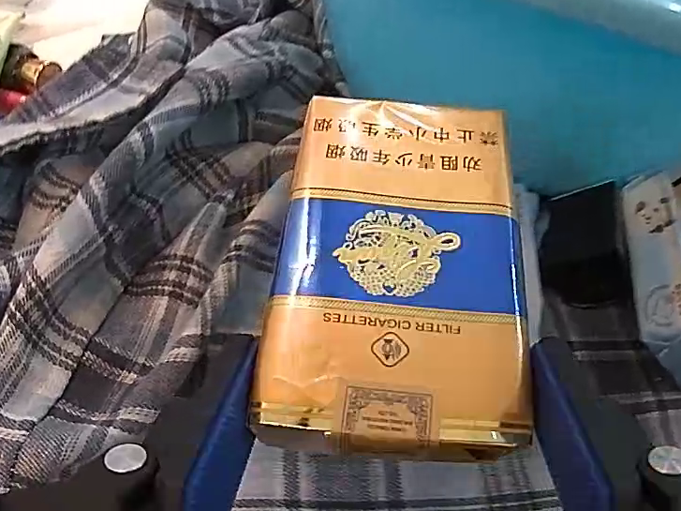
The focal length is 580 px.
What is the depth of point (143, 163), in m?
0.195
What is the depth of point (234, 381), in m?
0.098
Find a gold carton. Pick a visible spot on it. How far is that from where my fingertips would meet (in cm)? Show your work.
Where the fingertips would meet: pixel (389, 349), depth ≈ 13.1 cm
Gold carton: pixel (395, 344), depth ≈ 10.9 cm
Forward = object depth − fingertip depth = 10.9 − 13.1 = -2.2 cm
Right of the fingertips ≈ 0.1 cm
Down from the fingertips ≈ -0.7 cm
Straight-line distance = √(forward² + right² + down²) = √((-2.2)² + 0.1² + (-0.7)²) = 2.3 cm
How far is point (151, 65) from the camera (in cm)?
23.1
